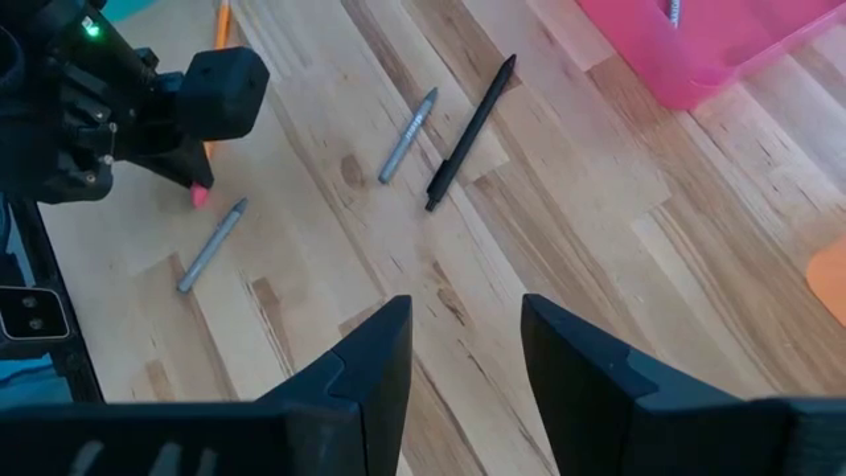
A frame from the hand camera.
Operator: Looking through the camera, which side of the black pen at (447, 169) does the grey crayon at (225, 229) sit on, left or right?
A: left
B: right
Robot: A
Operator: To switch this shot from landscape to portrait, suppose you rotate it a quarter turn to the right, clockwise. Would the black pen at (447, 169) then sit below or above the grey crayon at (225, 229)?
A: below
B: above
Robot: A
